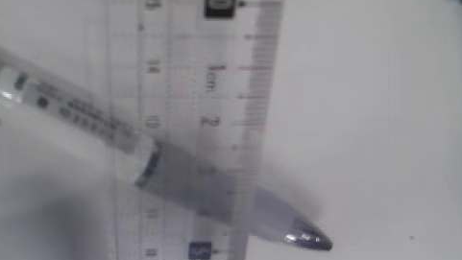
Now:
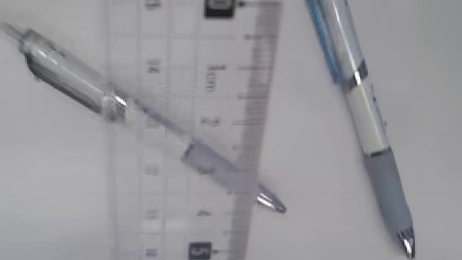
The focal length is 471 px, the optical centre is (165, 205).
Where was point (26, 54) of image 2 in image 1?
out of view
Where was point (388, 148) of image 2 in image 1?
out of view
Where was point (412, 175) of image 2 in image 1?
out of view
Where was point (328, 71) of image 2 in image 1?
out of view
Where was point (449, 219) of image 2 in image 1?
out of view
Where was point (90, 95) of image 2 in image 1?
out of view
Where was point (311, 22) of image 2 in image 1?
out of view
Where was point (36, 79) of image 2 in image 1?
out of view
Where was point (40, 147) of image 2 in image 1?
out of view
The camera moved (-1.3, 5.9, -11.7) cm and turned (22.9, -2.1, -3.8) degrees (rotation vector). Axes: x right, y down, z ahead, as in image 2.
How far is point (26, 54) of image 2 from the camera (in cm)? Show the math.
Same point in image 1: out of view, so can't triangulate
Estimated depth ≈ 21.1 cm
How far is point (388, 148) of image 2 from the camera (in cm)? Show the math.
Same point in image 1: out of view, so can't triangulate
Estimated depth ≈ 21.8 cm
